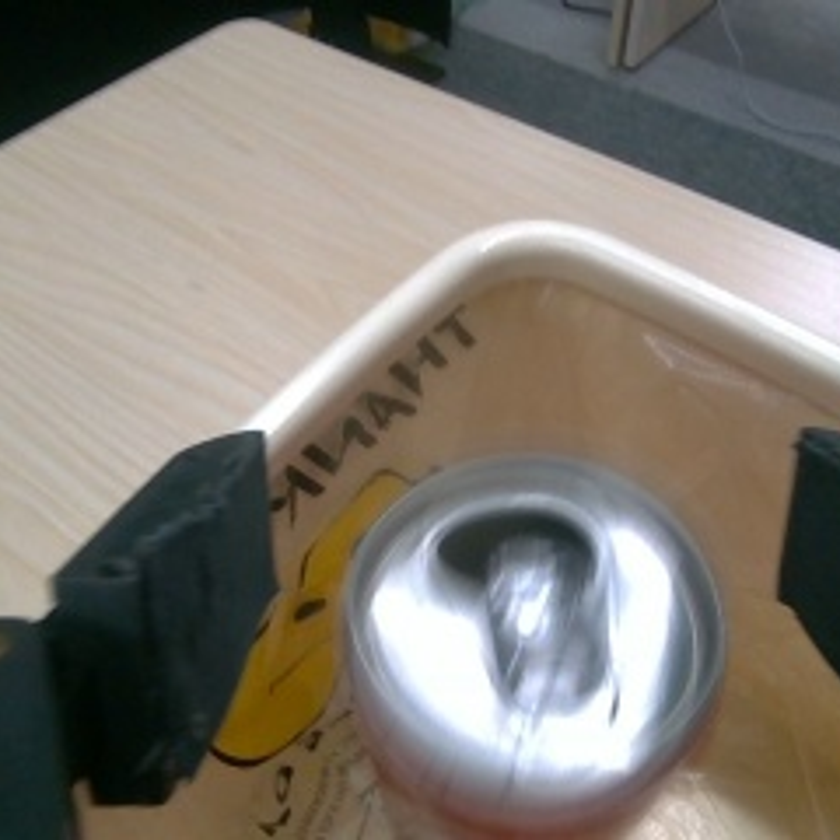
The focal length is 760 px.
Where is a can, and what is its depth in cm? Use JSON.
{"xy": [533, 621], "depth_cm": 10.8}
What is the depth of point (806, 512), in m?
0.091
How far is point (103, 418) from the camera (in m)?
0.324
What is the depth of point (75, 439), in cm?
31.8
